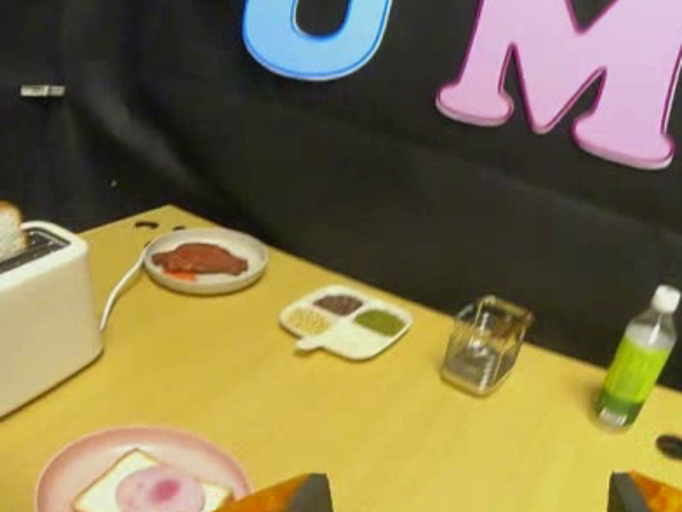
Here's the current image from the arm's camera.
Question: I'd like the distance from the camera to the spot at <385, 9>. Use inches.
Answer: 31.1 in.

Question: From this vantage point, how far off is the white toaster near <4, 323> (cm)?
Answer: 48.6 cm.

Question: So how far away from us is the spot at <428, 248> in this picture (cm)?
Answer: 89.7 cm.

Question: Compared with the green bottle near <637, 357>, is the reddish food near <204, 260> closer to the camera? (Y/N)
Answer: N.

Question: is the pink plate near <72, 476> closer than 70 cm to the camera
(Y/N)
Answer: Y.

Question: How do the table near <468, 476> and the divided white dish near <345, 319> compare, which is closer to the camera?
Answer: The table.

